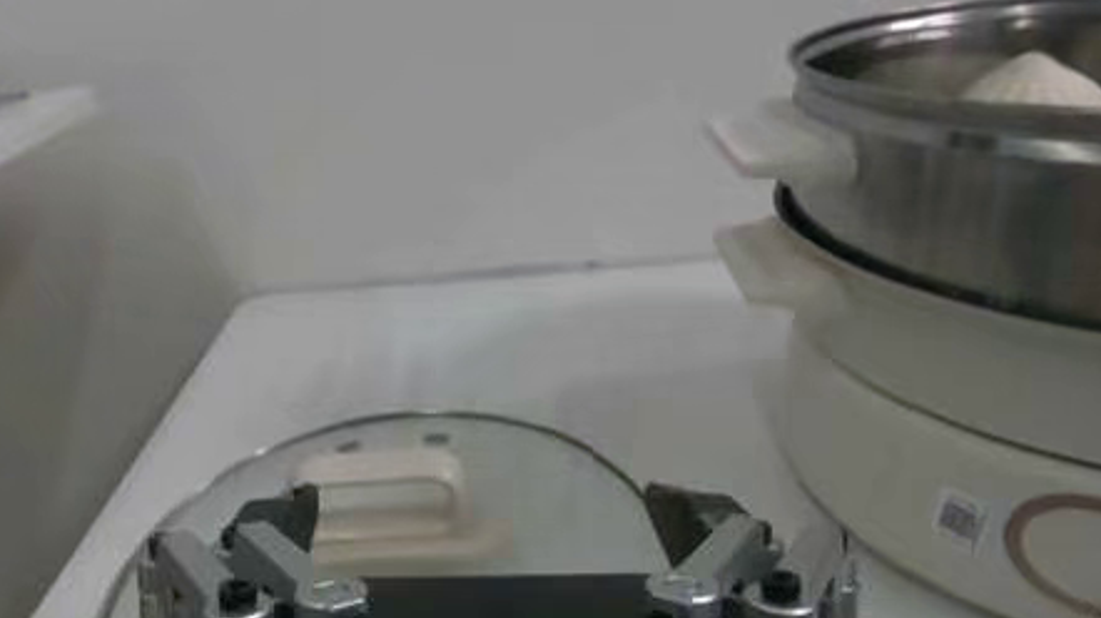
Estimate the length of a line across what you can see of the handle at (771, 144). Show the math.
Real size ≈ 5.5 cm
Opposite edges: (718, 144), (853, 144)
Size in pixels = 853 − 718 = 135 px
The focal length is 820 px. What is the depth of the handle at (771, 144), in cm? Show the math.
Depth = focal length × real size ÷ size in pixels = 820 × 5.5 ÷ 135 = 33.4 cm
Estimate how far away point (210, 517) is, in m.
0.467
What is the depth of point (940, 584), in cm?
34.8
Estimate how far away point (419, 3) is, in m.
0.637
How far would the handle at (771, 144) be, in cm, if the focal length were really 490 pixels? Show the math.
Depth = focal length × real size ÷ size in pixels = 490 × 5.5 ÷ 135 = 20.0 cm
